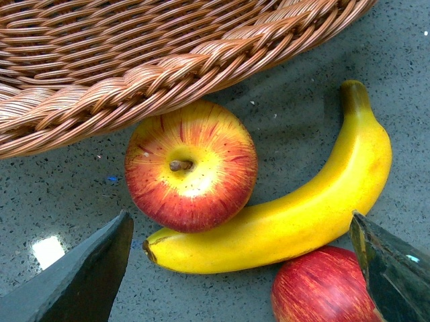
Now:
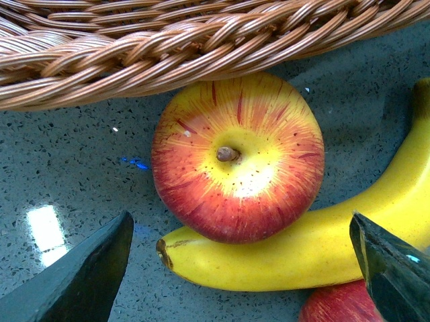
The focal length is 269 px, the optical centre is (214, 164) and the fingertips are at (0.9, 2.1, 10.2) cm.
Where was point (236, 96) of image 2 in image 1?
[177, 122]
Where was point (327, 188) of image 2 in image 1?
[282, 180]
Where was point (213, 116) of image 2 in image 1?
[163, 139]
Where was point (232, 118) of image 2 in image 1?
[176, 139]
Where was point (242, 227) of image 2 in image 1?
[196, 218]
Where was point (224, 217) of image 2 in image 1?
[181, 211]
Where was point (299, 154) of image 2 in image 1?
[231, 158]
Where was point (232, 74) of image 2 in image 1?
[169, 109]
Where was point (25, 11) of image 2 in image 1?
[17, 75]
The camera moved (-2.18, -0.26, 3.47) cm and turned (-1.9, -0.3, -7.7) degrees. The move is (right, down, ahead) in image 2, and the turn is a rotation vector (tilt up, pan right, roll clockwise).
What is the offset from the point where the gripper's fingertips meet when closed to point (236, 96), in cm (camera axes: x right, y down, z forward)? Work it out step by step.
Match in image 1: (177, 122)
Lens distortion: small
Without the rotation = (177, 122) rotated by (1.9, 0.3, 7.7) degrees = (185, 108)
Disparity in x = 185 - 236 = -51 px
Pixels from centre = 185 - 214 = -29 px
Depth = (focal length * move right - pixels from centre * move ahead) / disparity = (269 * (-2.18) - (-29) * 3.47) / (-51) = (-586.42 - (-100.63)) / (-51) = -485.79 / (-51) = 9.5 cm
Right of the camera = (x - centre x) * depth / focal length = (236 - 214) * 9.5 / 269 = 0.8 cm
Down from the camera = (y - centre y) * depth / focal length = (96 - 164) * 9.5 / 269 = -2.4 cm
From the fingertips = (right, down, depth) - fingertips = (0.8, -2.4, 9.5) - (0.9, 2.1, 10.2) = (-0.1, -4.5, -0.7) cm
If I closed now, would that point be between the fingertips? no
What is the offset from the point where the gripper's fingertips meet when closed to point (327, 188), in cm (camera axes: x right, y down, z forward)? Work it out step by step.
Match in image 1: (282, 180)
Lens distortion: small
Without the rotation = (282, 180) rotated by (1.9, 0.3, 7.7) degrees = (281, 180)
Disparity in x = 281 - 327 = -46 px
Pixels from centre = 281 - 214 = 67 px
Depth = (focal length * move right - pixels from centre * move ahead) / disparity = (269 * (-2.18) - 67 * 3.47) / (-46) = (-586.42 - 232.49) / (-46) = -818.91 / (-46) = 17.8 cm
Right of the camera = (x - centre x) * depth / focal length = (327 - 214) * 17.8 / 269 = 7.5 cm
Down from the camera = (y - centre y) * depth / focal length = (188 - 164) * 17.8 / 269 = 1.6 cm
From the fingertips = (right, down, depth) - fingertips = (7.5, 1.6, 17.8) - (0.9, 2.1, 10.2) = (6.6, -0.5, 7.6) cm
If I closed now, would that point be between the fingertips? no
